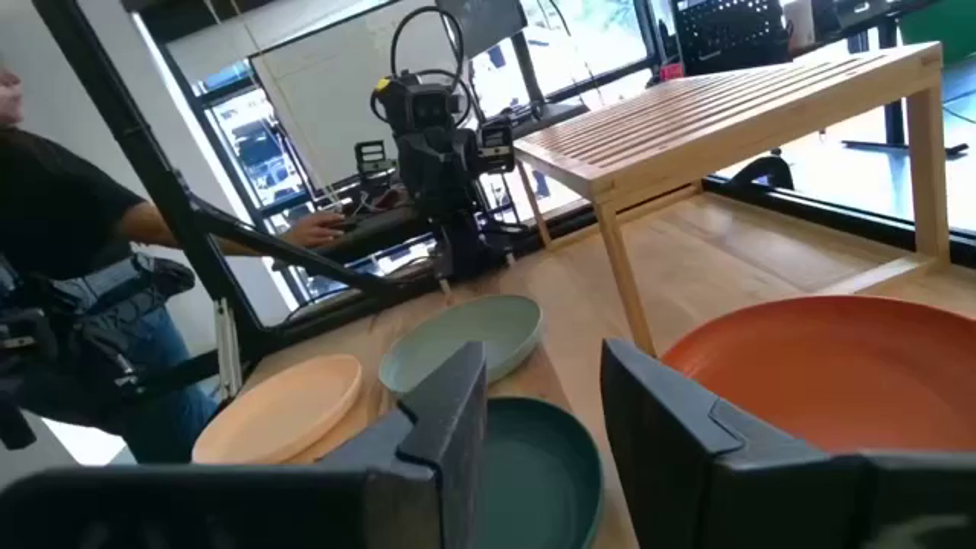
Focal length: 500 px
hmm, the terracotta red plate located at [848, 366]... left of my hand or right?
Right for the terracotta red plate located at [848, 366].
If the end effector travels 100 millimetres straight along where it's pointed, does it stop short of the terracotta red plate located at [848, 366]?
Yes.
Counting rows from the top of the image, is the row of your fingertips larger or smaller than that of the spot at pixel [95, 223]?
The row number is larger for the fingertips.
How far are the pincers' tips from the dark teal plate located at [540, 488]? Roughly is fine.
roughly 9 inches
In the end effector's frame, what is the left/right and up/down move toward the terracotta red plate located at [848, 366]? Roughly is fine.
It's 8 inches to the right and 4 inches down.
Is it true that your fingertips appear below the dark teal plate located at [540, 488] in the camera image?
No.
